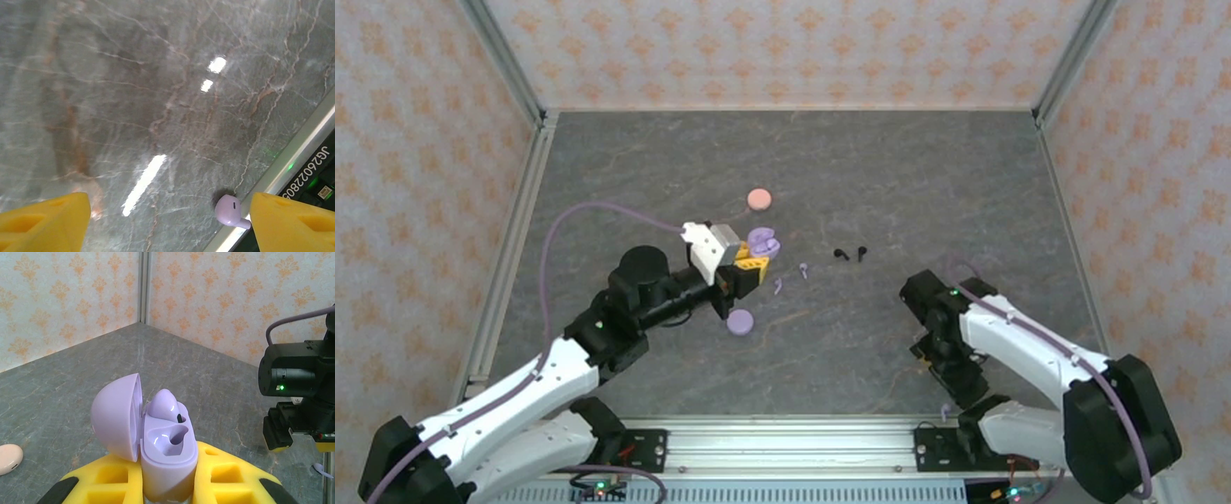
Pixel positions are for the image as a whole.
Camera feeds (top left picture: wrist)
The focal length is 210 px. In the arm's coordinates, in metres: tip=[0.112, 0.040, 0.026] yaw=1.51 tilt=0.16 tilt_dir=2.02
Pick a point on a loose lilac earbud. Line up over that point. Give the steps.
Loose lilac earbud: pixel (231, 211)
Going straight down, the gripper lands at: (165, 178)
Error right in the image ≈ 0.036 m
Error up in the image ≈ -0.020 m
Image right, in the arm's axes = (cos(yaw), sin(yaw)) = (cos(1.51), sin(1.51)) = (0.061, 0.998)
Image up, in the arm's axes = (-sin(yaw), cos(yaw)) = (-0.998, 0.061)
Move = error right × image right + error up × image up = 0.036 × (0.061, 0.998) + (-0.020) × (-0.998, 0.061) = (0.022, 0.035) m
Target = tip + move = (0.112, 0.040) + (0.022, 0.035) = (0.134, 0.075) m
Length of the move = √(0.022² + 0.035²) = 0.041 m
Lined up before the move (within 0.02 m)? 0.041 ≥ 0.02, so no
